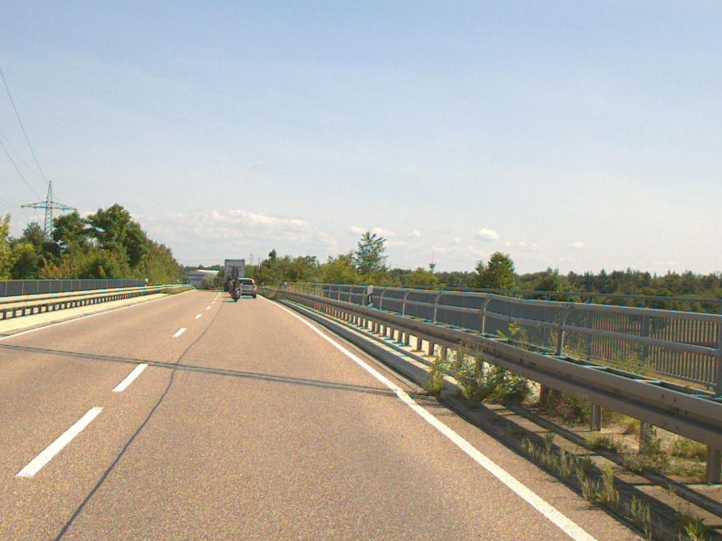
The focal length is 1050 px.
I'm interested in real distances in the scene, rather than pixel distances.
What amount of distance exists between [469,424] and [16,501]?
5.73 m

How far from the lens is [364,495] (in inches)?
302

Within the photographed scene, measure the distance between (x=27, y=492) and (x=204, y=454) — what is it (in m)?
2.09

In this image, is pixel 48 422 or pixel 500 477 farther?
pixel 48 422

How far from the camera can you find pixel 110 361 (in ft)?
61.1

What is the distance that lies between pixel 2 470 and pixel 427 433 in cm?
451

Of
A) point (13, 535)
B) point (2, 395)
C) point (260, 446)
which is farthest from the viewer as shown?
point (2, 395)

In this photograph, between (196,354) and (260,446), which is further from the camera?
(196,354)

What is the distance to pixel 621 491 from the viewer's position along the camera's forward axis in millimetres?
7803

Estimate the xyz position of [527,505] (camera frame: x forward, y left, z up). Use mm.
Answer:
(7546, -1169, -1589)

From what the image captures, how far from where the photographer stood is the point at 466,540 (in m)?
6.48

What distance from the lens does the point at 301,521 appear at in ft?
22.5

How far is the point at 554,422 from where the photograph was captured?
1145 cm

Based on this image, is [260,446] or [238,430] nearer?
[260,446]

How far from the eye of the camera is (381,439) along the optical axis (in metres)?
10.5

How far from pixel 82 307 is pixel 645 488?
1525 inches

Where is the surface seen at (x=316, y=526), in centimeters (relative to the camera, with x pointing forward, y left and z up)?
(680, 29, -158)

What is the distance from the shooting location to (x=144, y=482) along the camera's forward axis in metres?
7.97

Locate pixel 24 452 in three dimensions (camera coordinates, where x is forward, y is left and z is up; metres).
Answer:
(9.23, 3.02, -1.56)

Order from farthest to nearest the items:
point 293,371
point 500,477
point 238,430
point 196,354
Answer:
point 196,354
point 293,371
point 238,430
point 500,477

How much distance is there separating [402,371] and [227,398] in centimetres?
451

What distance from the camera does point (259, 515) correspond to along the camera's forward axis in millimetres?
6981

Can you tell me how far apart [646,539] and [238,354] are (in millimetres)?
15109
